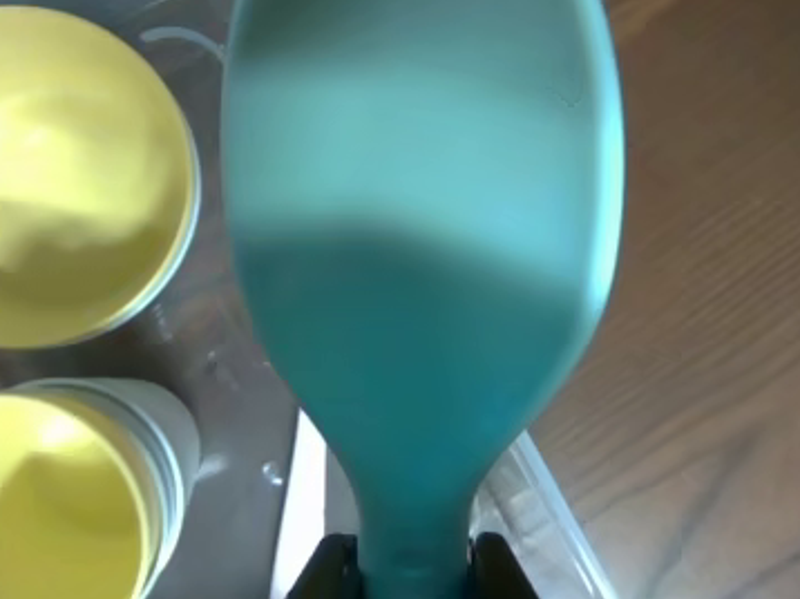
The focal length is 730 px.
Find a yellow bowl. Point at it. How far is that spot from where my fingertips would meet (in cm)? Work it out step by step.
Where the fingertips would meet: at (392, 575), depth ≈ 9.5 cm
Yellow bowl: at (16, 159), depth ≈ 28.3 cm
Ahead = object depth - fingertip depth = 28.3 - 9.5 = 18.8 cm
Right of the fingertips ≈ -15.0 cm
Down from the fingertips ≈ -9.6 cm
Straight-line distance = √(ahead² + right² + down²) = √(18.8² + (-15.0)² + (-9.6)²) = 25.9 cm
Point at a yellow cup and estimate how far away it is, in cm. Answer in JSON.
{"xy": [5, 521], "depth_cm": 23.5}
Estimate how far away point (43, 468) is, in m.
0.258
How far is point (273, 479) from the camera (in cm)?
31.6
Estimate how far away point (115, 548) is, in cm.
25.9
